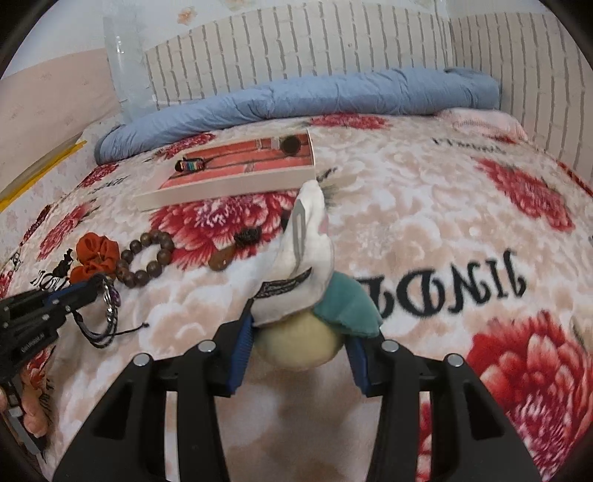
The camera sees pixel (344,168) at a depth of 368 millimetres.
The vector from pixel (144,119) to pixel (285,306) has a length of 1220 millimetres.
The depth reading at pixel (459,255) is 190 millimetres.
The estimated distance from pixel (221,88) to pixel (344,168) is 1117 millimetres.
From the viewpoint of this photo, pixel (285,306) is 95 millimetres away.
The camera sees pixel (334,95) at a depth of 699 millimetres.
